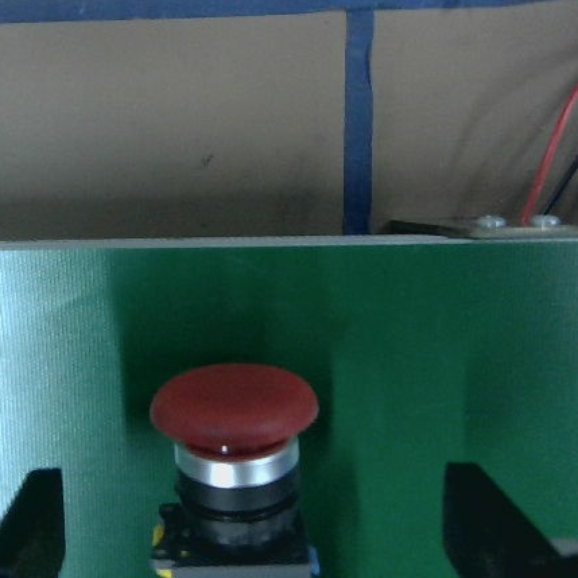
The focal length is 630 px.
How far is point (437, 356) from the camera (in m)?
0.17
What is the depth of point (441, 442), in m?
0.17
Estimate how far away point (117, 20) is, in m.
0.23
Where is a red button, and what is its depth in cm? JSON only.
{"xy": [241, 408], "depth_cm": 14.8}
